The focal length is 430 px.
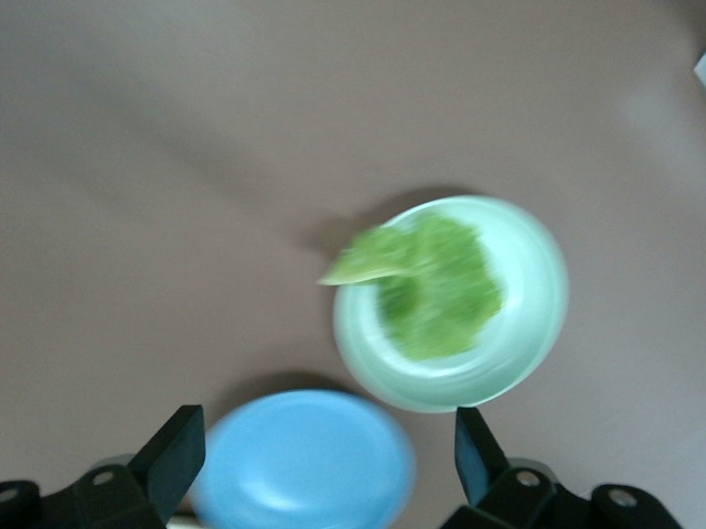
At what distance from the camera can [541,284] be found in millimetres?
383

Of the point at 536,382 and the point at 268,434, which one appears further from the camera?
the point at 536,382

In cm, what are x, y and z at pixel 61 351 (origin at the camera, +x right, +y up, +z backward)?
(-25.8, -7.2, -37.1)

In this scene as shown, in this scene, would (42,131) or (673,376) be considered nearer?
(42,131)

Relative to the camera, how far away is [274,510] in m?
0.430

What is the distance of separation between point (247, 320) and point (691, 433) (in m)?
0.496

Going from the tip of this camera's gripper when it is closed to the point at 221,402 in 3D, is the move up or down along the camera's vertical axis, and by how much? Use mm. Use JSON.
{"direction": "down", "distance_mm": 64}

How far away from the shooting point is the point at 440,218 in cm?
35.5

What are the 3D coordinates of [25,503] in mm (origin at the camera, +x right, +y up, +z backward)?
(-76, -54, -98)

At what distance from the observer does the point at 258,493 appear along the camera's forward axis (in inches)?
16.59

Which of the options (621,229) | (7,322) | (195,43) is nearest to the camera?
(195,43)

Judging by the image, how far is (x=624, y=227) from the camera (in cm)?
39.5

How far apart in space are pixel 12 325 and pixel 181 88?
247 mm

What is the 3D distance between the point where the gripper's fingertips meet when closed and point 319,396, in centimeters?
23.5

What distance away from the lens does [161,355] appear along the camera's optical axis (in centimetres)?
38.2

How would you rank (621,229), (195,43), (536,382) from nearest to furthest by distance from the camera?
(195,43) → (621,229) → (536,382)

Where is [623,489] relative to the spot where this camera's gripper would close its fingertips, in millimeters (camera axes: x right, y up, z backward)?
(72, 11, 66)

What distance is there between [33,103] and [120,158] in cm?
6.9

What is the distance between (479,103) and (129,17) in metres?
0.273

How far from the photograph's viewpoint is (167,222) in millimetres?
350

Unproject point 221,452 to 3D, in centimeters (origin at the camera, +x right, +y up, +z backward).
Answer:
(-12.6, -17.1, -39.6)

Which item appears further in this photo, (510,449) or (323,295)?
(510,449)

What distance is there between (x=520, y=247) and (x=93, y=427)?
0.423 meters

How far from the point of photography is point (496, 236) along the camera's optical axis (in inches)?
14.73

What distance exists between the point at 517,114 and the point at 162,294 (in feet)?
1.111

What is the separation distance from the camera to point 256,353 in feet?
1.283

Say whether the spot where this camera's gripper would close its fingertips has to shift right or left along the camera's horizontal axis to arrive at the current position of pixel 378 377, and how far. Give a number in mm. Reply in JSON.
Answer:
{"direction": "right", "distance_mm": 31}
